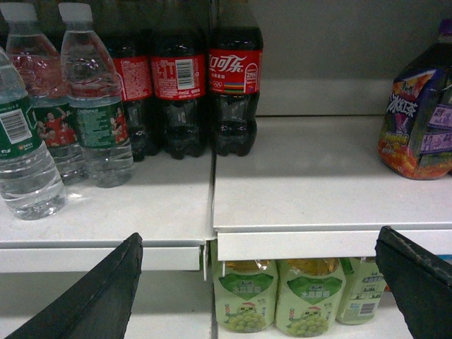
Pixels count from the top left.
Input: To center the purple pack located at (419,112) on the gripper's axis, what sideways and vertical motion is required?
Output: 22.3 cm to the right / 3.7 cm down
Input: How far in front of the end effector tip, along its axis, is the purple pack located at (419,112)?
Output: 27.2 cm
